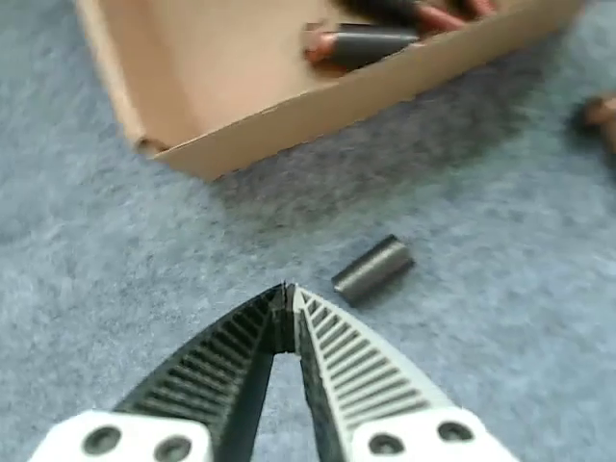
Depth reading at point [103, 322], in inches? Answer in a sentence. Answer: I'd say 8.5 in.
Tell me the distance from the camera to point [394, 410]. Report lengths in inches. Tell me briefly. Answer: Depth: 3.2 in.
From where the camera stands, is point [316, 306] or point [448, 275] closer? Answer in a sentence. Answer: The closer one is point [316, 306].
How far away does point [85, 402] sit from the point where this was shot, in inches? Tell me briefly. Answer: About 8.4 in from the camera.
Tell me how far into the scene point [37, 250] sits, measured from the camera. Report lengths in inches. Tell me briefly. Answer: About 8.7 in from the camera.
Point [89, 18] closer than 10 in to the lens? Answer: Yep
